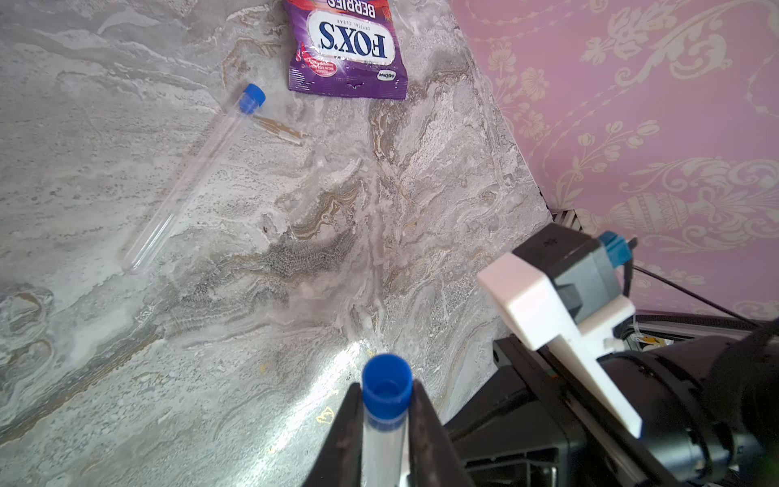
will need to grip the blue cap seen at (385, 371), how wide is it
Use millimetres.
~15 millimetres.
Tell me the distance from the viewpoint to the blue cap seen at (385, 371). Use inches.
~3.4 inches.
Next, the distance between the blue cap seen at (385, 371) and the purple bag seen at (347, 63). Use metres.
~0.268 metres.
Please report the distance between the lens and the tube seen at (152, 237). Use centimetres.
~19.4 centimetres.
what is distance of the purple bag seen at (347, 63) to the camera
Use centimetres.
~26.3 centimetres.
